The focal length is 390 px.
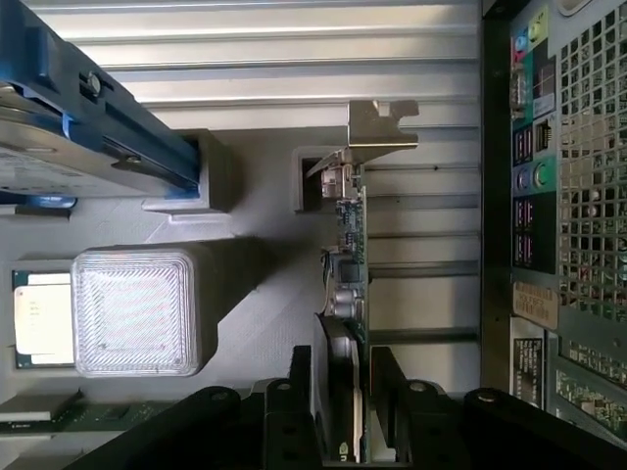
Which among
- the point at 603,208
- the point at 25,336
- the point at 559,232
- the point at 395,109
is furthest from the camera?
the point at 25,336

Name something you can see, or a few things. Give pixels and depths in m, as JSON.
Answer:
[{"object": "thin black gpu", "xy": [349, 246], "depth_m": 0.160}]

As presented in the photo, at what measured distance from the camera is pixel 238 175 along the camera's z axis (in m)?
0.220

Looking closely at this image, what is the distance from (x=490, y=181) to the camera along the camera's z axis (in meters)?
0.206

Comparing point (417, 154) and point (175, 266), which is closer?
point (175, 266)

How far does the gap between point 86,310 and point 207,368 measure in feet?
0.503

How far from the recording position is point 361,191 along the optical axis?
14.1 centimetres

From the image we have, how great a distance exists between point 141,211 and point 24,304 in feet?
0.254

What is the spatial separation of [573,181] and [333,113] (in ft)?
0.417

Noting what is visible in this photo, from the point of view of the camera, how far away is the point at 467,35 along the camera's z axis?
0.222m

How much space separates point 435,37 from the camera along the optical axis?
22.3 cm

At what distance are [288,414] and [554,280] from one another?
0.464ft

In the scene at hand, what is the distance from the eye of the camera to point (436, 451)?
0.074 meters

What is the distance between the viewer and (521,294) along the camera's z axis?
0.645ft

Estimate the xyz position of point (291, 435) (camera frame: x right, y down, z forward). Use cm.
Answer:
(-0.4, 4.1, 8.0)

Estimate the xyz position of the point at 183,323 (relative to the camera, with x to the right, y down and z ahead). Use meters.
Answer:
(-0.027, 0.018, 0.081)

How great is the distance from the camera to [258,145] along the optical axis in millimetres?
221

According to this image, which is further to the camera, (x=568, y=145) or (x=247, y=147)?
(x=247, y=147)
